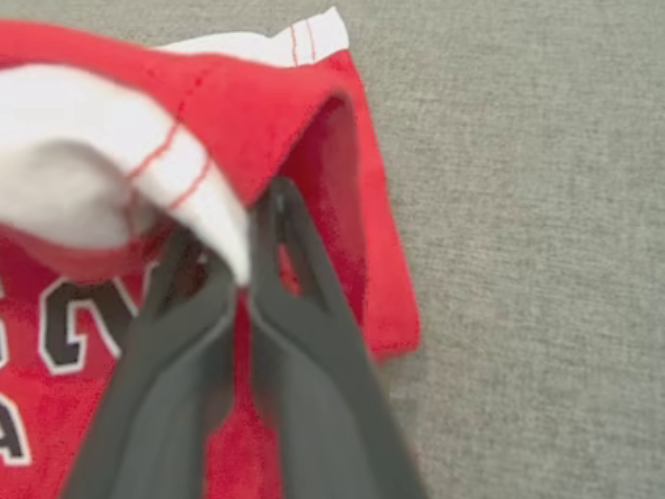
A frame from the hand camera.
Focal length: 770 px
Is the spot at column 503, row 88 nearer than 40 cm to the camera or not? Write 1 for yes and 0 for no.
1

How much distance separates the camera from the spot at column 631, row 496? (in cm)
16.1 cm

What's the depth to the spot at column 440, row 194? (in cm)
20.4 cm

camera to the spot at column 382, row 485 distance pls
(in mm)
66 mm

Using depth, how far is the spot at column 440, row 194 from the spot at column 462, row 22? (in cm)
7.6 cm

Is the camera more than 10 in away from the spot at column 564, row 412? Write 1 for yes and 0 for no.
0

